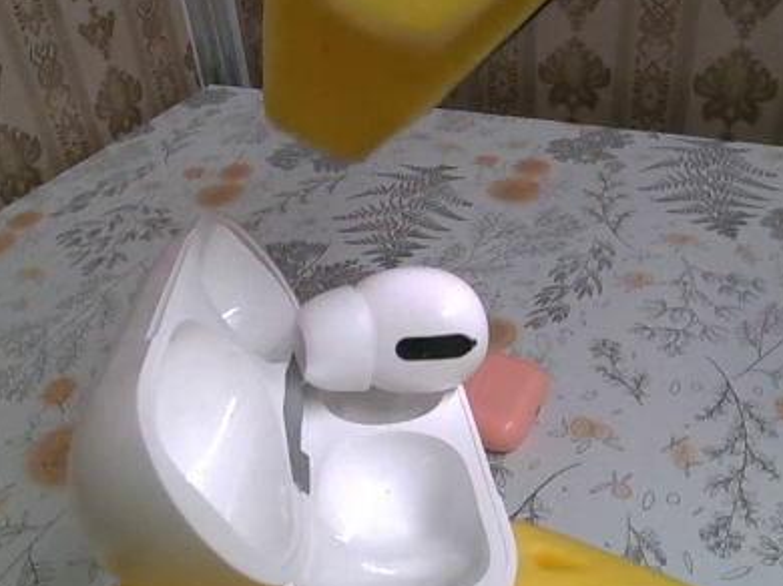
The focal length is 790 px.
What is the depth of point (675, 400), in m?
0.404
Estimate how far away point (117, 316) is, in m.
0.512
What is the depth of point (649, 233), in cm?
53.5
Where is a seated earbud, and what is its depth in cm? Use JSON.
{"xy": [406, 332], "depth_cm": 9.1}
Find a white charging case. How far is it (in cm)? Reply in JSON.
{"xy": [380, 526], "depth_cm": 8.1}
